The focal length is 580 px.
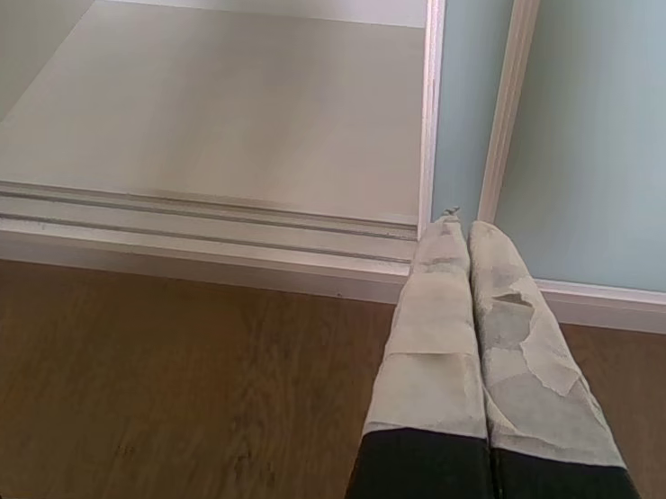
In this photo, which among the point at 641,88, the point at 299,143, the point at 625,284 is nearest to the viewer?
the point at 641,88

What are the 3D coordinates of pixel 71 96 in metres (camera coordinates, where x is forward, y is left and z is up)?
(1.045, 0.434, 0.257)

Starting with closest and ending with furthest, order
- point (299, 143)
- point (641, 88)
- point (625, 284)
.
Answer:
point (641, 88) < point (625, 284) < point (299, 143)

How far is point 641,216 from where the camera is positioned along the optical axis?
61.9 centimetres

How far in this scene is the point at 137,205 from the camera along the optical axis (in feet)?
2.926

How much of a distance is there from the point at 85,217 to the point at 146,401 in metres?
0.287

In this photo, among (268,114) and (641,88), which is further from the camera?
(268,114)

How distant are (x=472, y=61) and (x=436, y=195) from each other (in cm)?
18.9

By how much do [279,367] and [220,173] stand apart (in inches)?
12.21

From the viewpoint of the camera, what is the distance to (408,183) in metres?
0.864

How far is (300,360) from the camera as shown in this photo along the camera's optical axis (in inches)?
31.72

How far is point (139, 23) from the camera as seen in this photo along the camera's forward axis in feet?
3.775

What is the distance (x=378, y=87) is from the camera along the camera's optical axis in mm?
989

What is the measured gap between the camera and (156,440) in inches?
30.11

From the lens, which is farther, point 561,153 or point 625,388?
point 625,388

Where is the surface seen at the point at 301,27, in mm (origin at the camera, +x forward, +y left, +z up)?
(1098, 53, 411)

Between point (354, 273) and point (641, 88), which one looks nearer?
point (641, 88)

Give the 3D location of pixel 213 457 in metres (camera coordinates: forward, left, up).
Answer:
(0.745, 0.147, -0.261)

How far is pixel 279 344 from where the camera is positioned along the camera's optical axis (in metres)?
0.823

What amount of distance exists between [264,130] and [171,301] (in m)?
0.304

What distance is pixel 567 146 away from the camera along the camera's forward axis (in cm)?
56.1

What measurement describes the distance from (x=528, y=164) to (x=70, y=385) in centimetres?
65.9

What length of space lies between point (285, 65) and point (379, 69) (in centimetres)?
16.5
